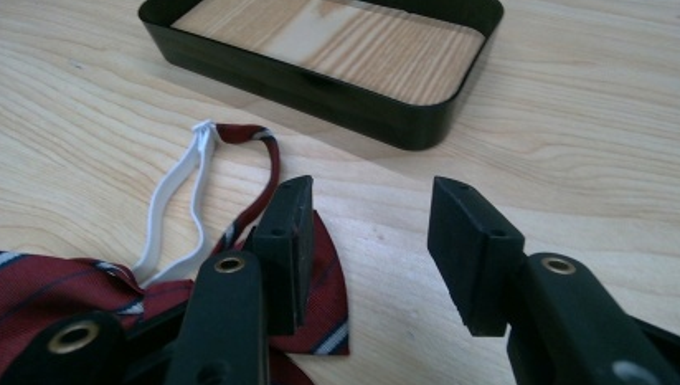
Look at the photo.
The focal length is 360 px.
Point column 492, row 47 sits 21cm from the camera.
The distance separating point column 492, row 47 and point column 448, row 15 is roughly 3cm.
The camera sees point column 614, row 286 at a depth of 14cm.
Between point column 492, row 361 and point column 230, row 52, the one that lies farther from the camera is point column 230, row 52.
